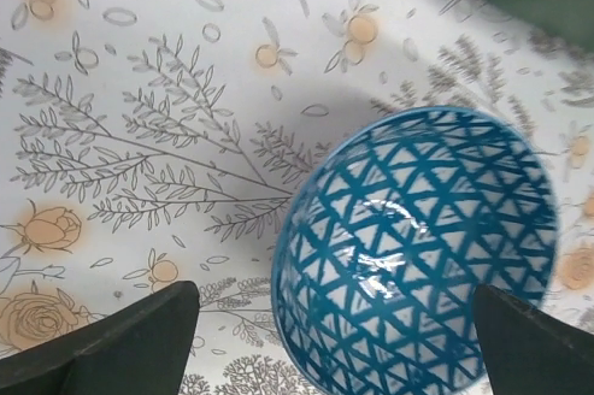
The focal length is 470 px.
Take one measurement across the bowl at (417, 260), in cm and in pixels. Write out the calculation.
Physical size ~ 11.4 cm
Opposite edges: (313, 383), (511, 129)
Size in the image = sqrt((511 - 313)**2 + (383 - 129)**2) = 322 px
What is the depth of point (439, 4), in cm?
20.5
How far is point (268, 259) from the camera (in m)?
0.211
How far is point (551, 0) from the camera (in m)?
0.176
